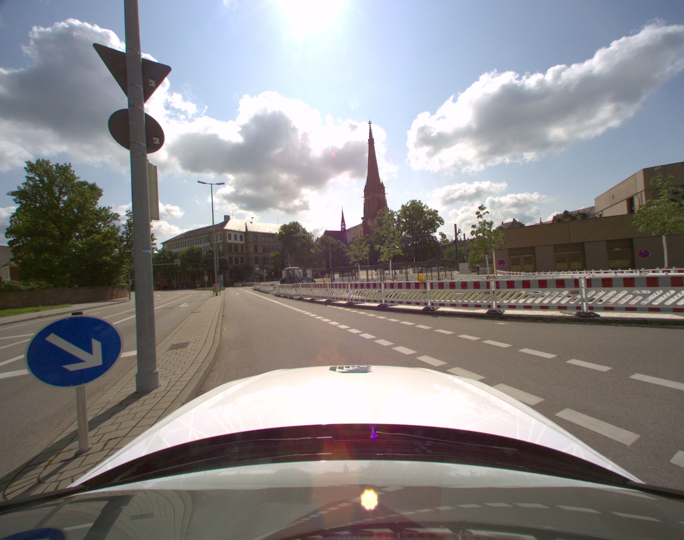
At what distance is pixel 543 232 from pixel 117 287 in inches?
2414

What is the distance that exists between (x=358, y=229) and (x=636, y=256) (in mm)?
20005

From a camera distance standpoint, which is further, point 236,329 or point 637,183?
point 637,183

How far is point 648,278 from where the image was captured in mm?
6412

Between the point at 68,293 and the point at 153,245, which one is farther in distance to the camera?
the point at 153,245

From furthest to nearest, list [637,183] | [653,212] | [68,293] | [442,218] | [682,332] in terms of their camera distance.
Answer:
[442,218] > [68,293] > [637,183] > [653,212] > [682,332]

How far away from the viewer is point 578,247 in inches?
771

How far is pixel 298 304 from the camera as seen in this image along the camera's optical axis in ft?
46.1

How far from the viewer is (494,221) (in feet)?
52.9

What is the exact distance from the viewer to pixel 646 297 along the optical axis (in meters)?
7.94

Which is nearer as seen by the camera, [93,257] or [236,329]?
[236,329]

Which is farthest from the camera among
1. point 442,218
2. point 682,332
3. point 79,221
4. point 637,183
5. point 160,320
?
point 442,218

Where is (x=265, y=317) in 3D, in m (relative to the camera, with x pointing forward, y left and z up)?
(9.73, 3.07, -1.84)

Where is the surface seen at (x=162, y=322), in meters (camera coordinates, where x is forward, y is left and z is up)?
(10.58, 7.61, -2.20)

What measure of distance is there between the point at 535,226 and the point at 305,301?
19129 mm

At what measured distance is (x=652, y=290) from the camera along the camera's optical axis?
7.62m

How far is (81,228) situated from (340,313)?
185ft

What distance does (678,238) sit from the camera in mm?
16860

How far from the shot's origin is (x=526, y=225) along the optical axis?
822 inches

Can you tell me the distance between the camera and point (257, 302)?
55.4 ft

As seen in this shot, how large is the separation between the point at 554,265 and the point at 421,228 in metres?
47.9

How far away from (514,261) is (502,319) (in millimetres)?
17132

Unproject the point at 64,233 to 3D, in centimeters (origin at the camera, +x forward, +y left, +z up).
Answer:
(4217, 4651, 576)
